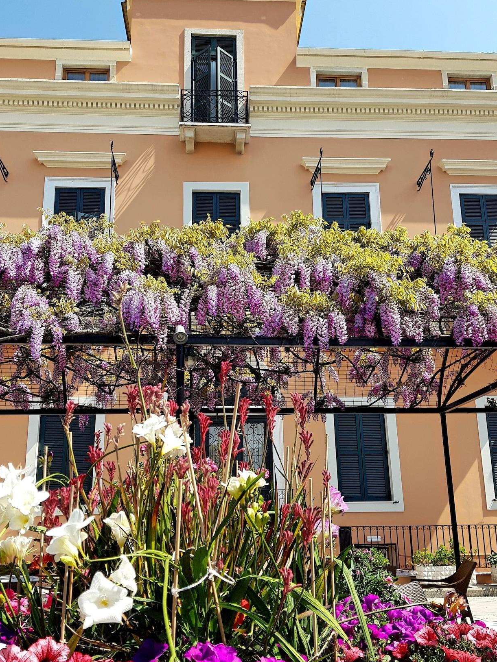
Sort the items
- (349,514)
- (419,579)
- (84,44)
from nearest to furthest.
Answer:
(419,579), (349,514), (84,44)

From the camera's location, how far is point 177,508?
157cm

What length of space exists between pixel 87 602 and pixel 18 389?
20.5 ft

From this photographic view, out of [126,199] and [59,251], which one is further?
[126,199]

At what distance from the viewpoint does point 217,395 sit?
6.97m

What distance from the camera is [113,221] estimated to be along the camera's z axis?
34.8 feet

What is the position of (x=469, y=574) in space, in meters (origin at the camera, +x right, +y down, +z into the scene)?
(1.79, 1.97, 5.22)

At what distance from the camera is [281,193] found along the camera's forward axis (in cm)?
1096

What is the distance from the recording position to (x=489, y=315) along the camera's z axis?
17.4 feet

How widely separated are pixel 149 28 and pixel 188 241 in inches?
309

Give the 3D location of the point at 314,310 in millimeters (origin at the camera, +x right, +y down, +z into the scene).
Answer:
(539, -165, 5322)

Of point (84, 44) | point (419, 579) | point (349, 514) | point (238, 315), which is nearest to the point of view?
point (238, 315)

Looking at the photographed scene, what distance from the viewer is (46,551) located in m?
1.47

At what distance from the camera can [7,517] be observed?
1552mm

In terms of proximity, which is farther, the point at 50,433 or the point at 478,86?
the point at 478,86

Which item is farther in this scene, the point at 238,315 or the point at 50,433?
the point at 50,433

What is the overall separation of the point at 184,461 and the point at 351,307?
3.91m

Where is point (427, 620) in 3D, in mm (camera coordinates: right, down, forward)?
(686, 1112, 2474)

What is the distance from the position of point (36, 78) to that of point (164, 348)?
818 cm

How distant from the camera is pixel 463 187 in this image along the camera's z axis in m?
11.2

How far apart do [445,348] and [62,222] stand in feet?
11.3

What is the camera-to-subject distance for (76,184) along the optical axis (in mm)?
10785

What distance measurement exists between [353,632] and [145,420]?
106 centimetres
